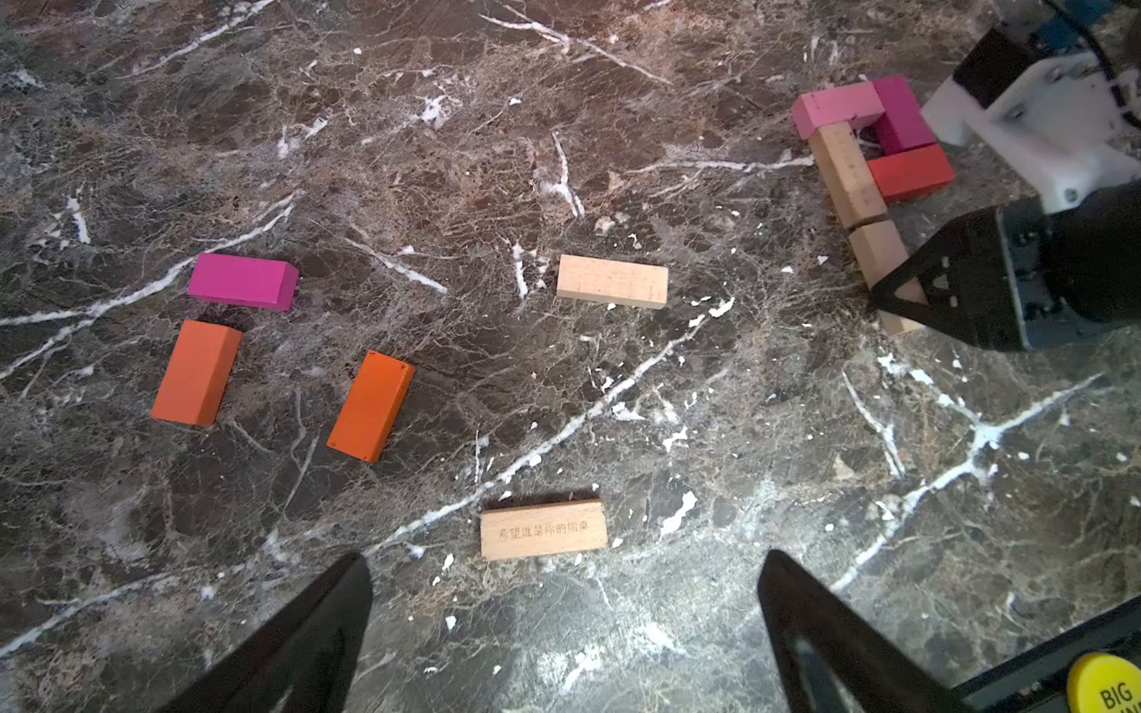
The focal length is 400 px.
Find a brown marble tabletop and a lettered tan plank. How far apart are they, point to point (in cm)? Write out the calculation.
Brown marble tabletop: pixel (680, 431), depth ~ 26.6 cm
Lettered tan plank: pixel (542, 529), depth ~ 23.8 cm
Offset in the image plane ~ 10.3 cm
Depth offset = 26.6 - 23.8 = 2.8 cm
Distance = sqrt(offset in the image plane**2 + depth offset**2) = sqrt(10.3**2 + 2.8**2) = 10.7 cm
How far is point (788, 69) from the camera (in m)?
0.333
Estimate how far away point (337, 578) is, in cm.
8.4
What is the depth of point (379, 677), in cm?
23.2
